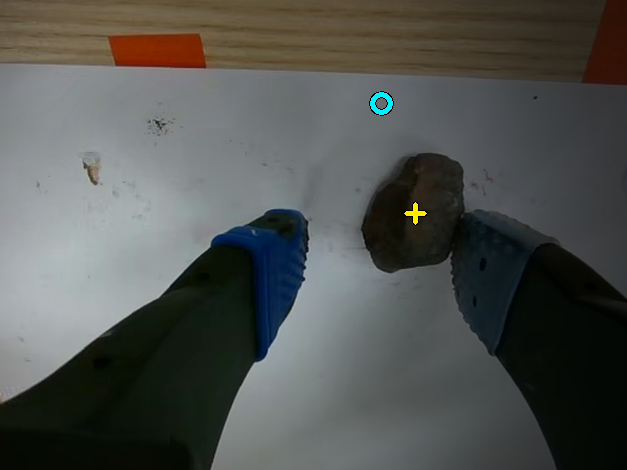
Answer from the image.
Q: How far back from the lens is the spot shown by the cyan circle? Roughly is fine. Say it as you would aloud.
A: four inches
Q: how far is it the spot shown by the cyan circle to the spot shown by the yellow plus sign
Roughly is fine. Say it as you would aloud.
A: one inch
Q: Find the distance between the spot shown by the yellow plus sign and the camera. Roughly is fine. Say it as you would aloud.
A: four inches
